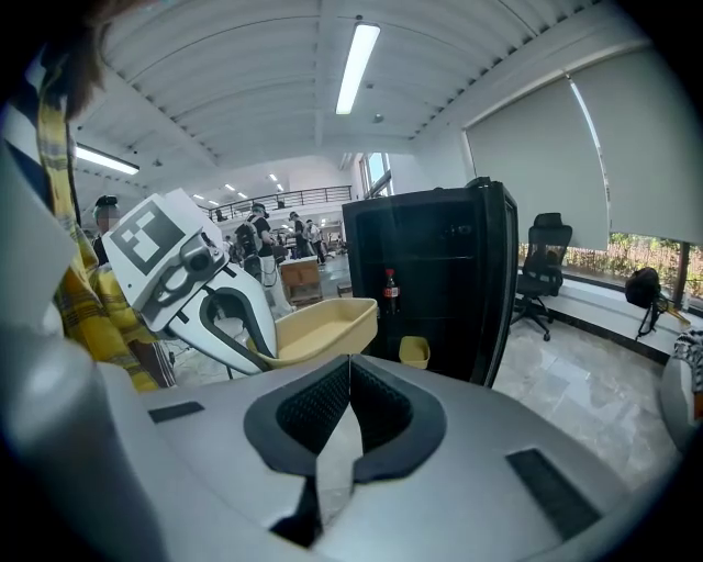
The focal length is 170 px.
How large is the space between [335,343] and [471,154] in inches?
116.37

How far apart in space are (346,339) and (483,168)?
2797 mm

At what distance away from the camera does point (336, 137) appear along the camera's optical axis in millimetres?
2123

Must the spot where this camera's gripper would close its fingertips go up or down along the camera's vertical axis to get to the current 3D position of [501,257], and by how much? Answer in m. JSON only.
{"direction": "up", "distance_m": 0.095}

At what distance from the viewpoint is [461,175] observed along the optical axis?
1962 mm

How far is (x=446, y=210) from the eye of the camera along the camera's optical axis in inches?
15.12

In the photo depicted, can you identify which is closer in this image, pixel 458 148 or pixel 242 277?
pixel 242 277

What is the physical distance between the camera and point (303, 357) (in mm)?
131

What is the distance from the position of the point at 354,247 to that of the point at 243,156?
2.87 metres

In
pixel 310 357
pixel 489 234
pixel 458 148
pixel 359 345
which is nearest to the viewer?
pixel 310 357

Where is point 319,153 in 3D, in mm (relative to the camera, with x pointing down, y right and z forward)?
(-1911, -538, 2172)

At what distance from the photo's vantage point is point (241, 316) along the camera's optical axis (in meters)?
0.15

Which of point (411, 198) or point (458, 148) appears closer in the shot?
point (411, 198)

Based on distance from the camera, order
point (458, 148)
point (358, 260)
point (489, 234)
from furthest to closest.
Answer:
1. point (458, 148)
2. point (358, 260)
3. point (489, 234)

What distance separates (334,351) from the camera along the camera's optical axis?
0.523 feet

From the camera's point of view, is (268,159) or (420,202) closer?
(420,202)

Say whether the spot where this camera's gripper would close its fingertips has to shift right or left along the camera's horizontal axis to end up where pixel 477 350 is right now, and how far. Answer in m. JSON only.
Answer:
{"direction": "right", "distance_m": 0.328}

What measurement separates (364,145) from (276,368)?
3114 millimetres

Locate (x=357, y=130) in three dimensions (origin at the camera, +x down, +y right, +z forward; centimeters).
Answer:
(-225.1, 5.3, 203.8)

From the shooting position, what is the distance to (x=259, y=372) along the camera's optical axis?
12.4 cm

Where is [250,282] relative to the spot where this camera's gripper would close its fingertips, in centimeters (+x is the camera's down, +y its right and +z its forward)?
(-4.7, -10.1, 5.1)

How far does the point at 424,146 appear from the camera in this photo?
2.34 m

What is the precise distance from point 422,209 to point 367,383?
44.2cm

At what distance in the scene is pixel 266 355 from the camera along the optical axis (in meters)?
0.13

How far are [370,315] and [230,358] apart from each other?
6.34 inches

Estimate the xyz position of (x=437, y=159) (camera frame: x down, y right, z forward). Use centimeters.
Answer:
(-194.8, 138.4, 223.2)

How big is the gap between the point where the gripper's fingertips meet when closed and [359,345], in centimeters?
9.3
